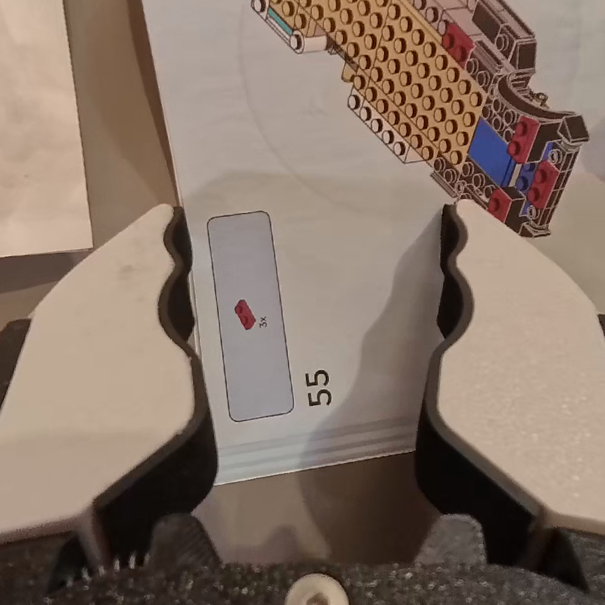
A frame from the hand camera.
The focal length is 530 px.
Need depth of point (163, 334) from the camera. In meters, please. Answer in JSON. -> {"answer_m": 0.09}
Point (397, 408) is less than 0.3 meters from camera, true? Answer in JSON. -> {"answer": true}
